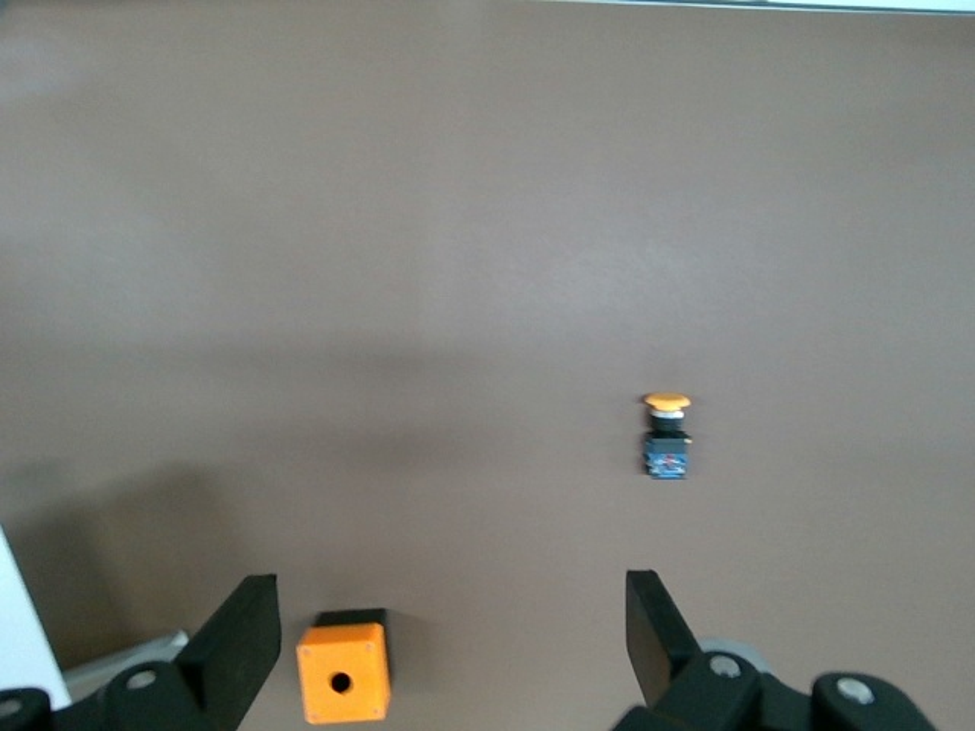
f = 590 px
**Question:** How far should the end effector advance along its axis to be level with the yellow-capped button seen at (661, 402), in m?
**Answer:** 0.380 m along the approach axis.

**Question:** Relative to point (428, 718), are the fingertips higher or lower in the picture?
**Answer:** In the picture, the fingertips appear higher than point (428, 718).

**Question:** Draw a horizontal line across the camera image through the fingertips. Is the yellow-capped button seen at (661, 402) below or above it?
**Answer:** In the camera image, the yellow-capped button seen at (661, 402) is above the fingertips.

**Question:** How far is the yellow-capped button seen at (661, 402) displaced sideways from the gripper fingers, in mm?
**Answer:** 172 mm to the right, roughly.

